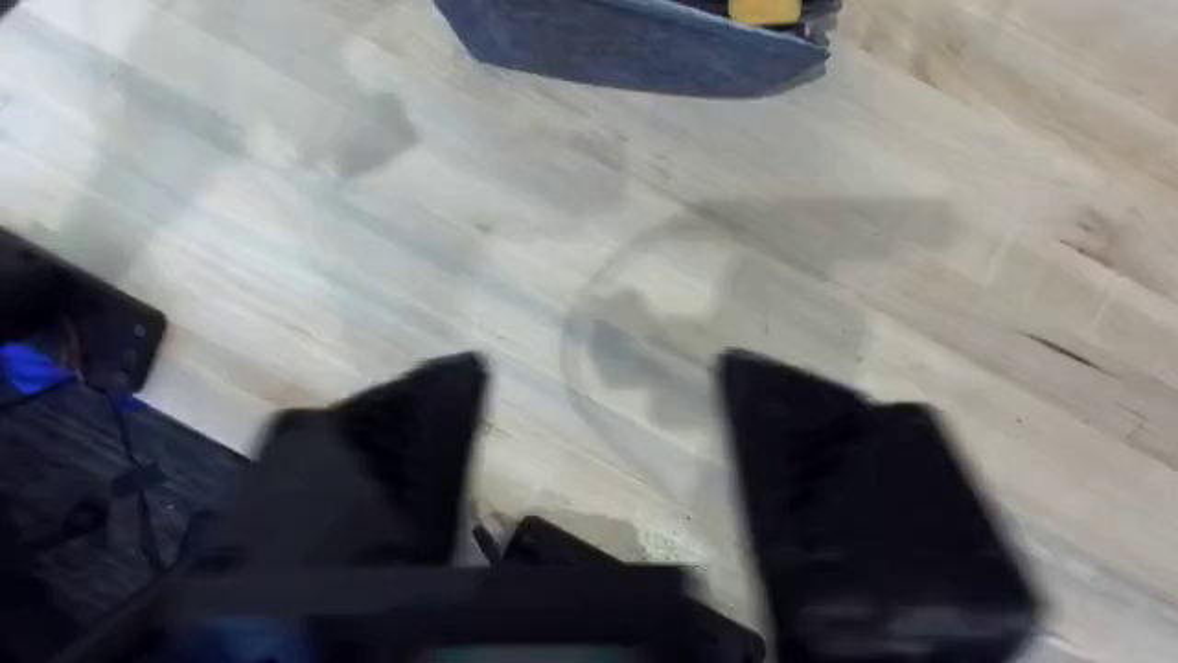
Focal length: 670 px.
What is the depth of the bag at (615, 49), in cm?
40.1
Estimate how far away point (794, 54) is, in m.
0.362
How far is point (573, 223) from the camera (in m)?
0.454
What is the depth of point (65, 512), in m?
1.530
